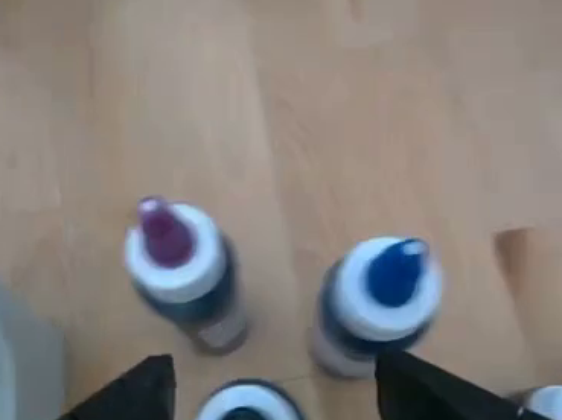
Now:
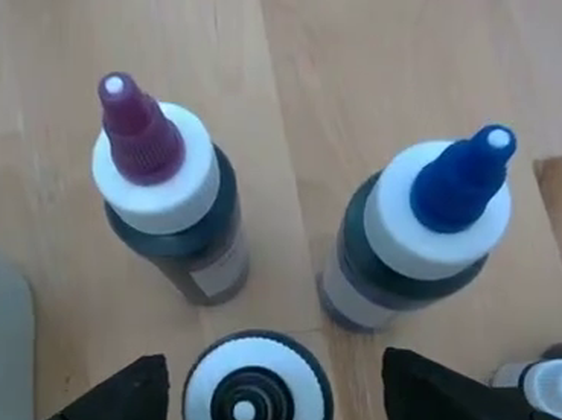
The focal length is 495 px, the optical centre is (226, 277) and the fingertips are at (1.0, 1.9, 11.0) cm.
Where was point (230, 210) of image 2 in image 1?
[232, 284]
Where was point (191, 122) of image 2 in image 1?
[203, 222]
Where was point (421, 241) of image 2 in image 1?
[371, 312]
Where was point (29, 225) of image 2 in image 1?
[63, 284]
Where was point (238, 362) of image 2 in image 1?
[234, 404]
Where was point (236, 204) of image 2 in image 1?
[237, 278]
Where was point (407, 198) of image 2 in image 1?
[359, 281]
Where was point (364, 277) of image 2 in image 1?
[335, 337]
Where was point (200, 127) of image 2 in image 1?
[209, 224]
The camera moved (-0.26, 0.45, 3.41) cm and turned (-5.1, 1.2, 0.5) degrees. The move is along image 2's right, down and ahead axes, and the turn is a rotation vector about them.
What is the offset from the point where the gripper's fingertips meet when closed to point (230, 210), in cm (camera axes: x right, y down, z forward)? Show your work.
Match in image 1: (232, 284)
Lens distortion: small
With the camera's turn undone = (232, 284) rotated by (5.1, -1.2, -0.5) degrees = (221, 240)
Shift in y = 240 − 210 = 30 px
Pixels from centre = 240 − 277 = -37 px
Depth = (focal length × move down − pixels from centre × move ahead) / shift = (495 × 0.45 − (-37) × 3.41) / 30 = (222.75 − (-126.17)) / 30 = 348.92 / 30 = 11.6 cm
Right of the camera = (x − centre x) × depth / focal length = (230 − 226) × 11.6 / 495 = 0.1 cm
Down from the camera = (y − centre y) × depth / focal length = (210 − 277) × 11.6 / 495 = -1.6 cm
Offset = (right, down, depth) − fingertips = (0.1, -1.6, 11.6) − (1.0, 1.9, 11.0) = (-0.9, -3.5, 0.6) cm
Would closing now pinch that exact spot? no
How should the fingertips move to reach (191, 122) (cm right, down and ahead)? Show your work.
Match in image 1: (203, 222)
Lens distortion: small
With the camera's turn undone = (203, 222) rotated by (5.1, -1.2, -0.5) degrees = (192, 177)
Shift in y = 177 − 122 = 55 px
Pixels from centre = 177 − 277 = -100 px
Depth = (focal length × move down − pixels from centre × move ahead) / shift = (495 × 0.45 − (-100) × 3.41) / 55 = (222.75 − (-341)) / 55 = 563.75 / 55 = 10.2 cm
Right of the camera = (x − centre x) × depth / focal length = (191 − 226) × 10.2 / 495 = -0.7 cm
Down from the camera = (y − centre y) × depth / focal length = (122 − 277) × 10.2 / 495 = -3.2 cm
Offset = (right, down, depth) − fingertips = (-0.7, -3.2, 10.2) − (1.0, 1.9, 11.0) = (-1.7, -5.1, -0.8) cm
Would closing now pinch that exact spot? no
